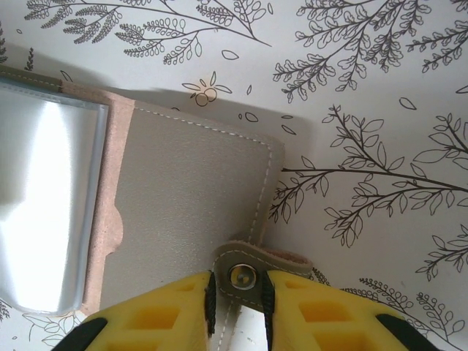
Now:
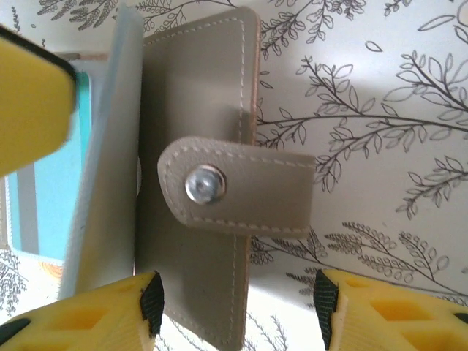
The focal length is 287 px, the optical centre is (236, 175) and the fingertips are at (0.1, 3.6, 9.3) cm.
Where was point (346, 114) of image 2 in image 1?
[372, 170]
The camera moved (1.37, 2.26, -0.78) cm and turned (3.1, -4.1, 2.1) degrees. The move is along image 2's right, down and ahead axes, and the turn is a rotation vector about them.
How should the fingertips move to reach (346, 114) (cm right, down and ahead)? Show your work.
In image 1: (372, 170)
Lens distortion: small
With the camera's turn undone = (372, 170) rotated by (-3.1, 4.1, -2.1) degrees = (398, 180)
Parallax in y = 180 − 114 = 66 px
Pixels from centre = 180 − 175 = 5 px
Depth = (focal length × move down − pixels from centre × move ahead) ÷ parallax = (287 × 2.26 − 5 × (-0.78)) ÷ 66 = (648.62 − (-3.9)) ÷ 66 = 652.52 ÷ 66 = 9.9 cm
Right of the camera = (x − centre x) × depth ÷ focal length = (346 − 236) × 9.9 ÷ 287 = 3.8 cm
Down from the camera = (y − centre y) × depth ÷ focal length = (114 − 175) × 9.9 ÷ 287 = -2.1 cm
Offset = (right, down, depth) − fingertips = (3.8, -2.1, 9.9) − (0.1, 3.6, 9.3) = (3.7, -5.7, 0.6) cm
Would the fingertips close on that exact spot? no
